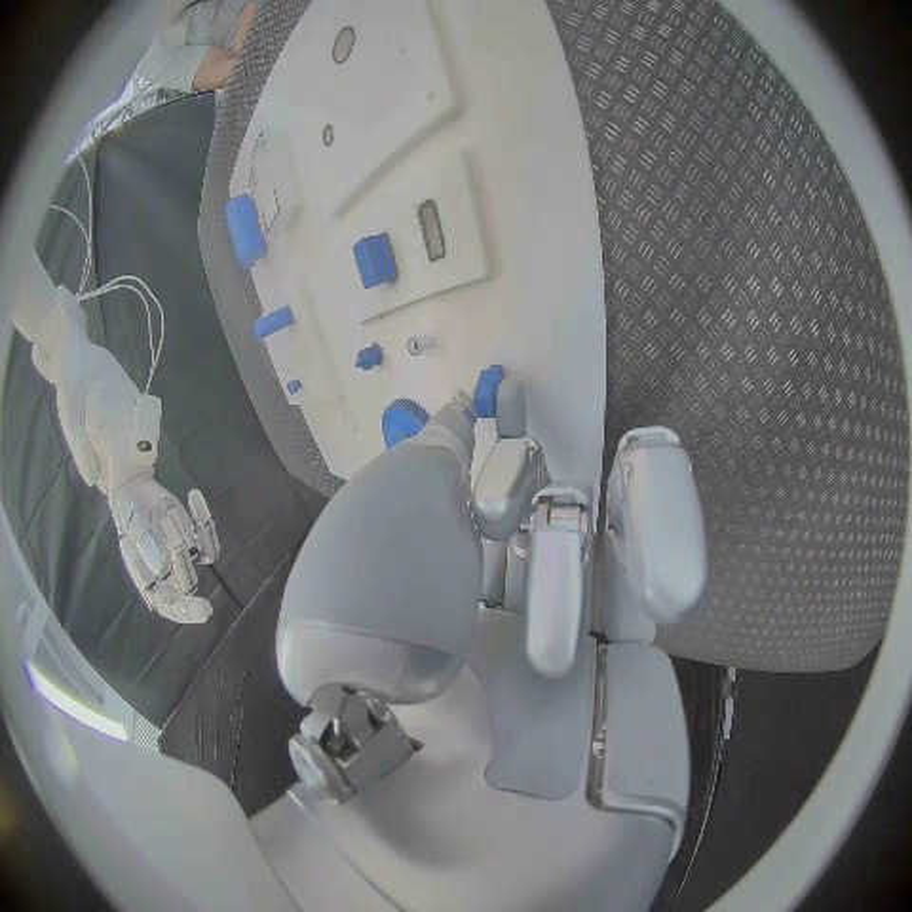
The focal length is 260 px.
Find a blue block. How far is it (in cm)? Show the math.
Position in the image: (375, 257)
Edge pixels: (369, 238), (382, 282)
Apparent size = √((382 - 369)² + (282 - 238)²) = 46 px
Real size ≈ 2.2 cm
Depth = focal length · real size / apparent size = 260 · 2.2 / 46 = 12.4 cm
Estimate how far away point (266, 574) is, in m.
1.011
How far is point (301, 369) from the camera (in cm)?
24.7
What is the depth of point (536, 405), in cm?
13.6
